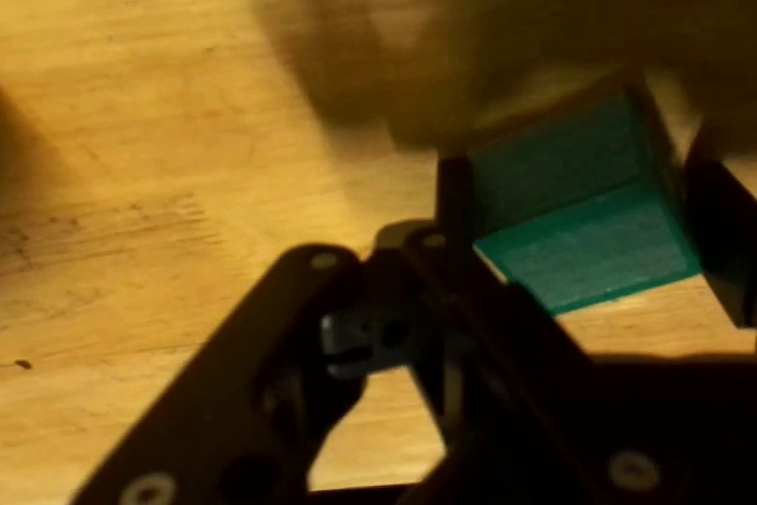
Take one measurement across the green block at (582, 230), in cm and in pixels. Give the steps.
Physical size ≈ 4.2 cm
Edge pixels: (550, 121), (603, 302)
Size in the image = √((603 − 550)² + (302 − 121)²) = 189 px
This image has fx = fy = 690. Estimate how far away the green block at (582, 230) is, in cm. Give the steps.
Depth = focal length × physical size ÷ size in the image = 690 × 4.2 ÷ 189 = 15.3 cm
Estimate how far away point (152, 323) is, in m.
0.208
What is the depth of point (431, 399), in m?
0.117
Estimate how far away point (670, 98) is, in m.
0.146
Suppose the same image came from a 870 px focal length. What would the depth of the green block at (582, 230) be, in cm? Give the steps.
Depth = focal length × physical size ÷ size in the image = 870 × 4.2 ÷ 189 = 19.3 cm
